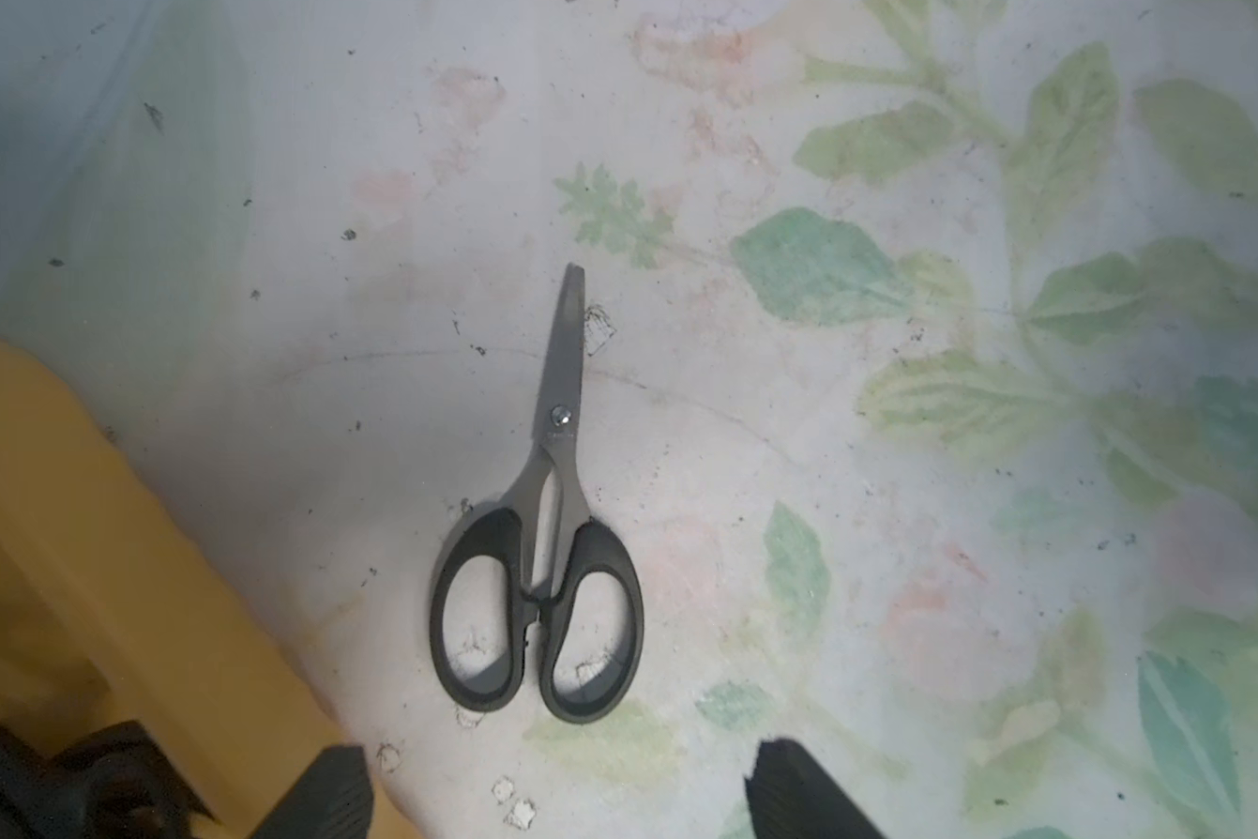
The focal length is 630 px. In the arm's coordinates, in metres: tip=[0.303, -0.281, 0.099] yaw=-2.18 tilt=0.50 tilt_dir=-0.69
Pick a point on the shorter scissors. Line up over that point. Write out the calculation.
Shorter scissors: pixel (588, 551)
Spot straight below the gripper: (547, 596)
Gap right in the image: about 0.011 m
Gap up in the image: about 0.012 m
Image right, in the arm's axes = (cos(yaw), sin(yaw)) = (cos(-2.18), sin(-2.18)) = (-0.572, -0.820)
Image up, in the arm's axes = (-sin(yaw), cos(yaw)) = (0.820, -0.572)
Move = gap right * image right + gap up * image up = 0.011 * (-0.572, -0.820) + 0.012 * (0.820, -0.572) = (0.004, -0.016) m
Goal = tip + move = (0.303, -0.281) + (0.004, -0.016) = (0.307, -0.297) m
Distance to move = sqrt(0.004^2 + (-0.016)^2) = 0.016 m
Already lined up (within 0.02 m)? 0.016 < 0.02, so yes
